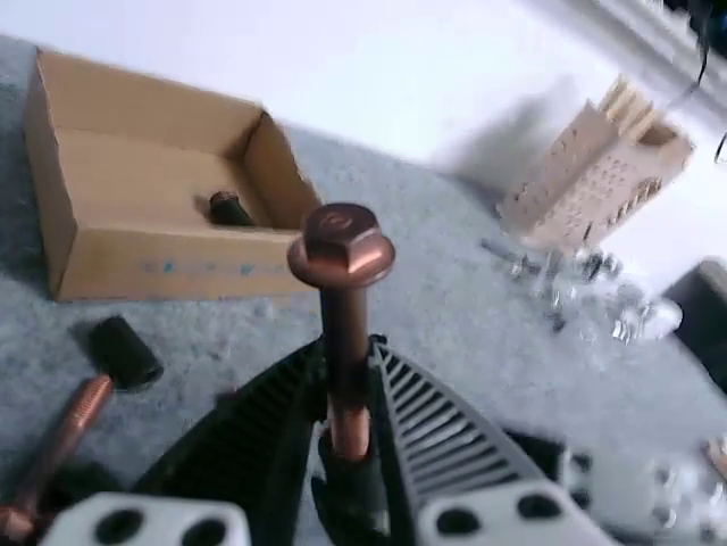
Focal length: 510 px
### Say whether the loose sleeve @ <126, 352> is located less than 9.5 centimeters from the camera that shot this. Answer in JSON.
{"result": false}

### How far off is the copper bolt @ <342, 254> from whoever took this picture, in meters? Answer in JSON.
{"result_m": 0.09}

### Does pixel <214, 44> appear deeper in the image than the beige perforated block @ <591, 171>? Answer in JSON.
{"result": false}

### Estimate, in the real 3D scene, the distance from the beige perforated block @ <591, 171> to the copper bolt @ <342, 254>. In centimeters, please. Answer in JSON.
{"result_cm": 54}

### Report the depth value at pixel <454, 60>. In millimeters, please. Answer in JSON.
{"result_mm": 524}

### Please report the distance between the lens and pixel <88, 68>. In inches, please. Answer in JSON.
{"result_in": 12}

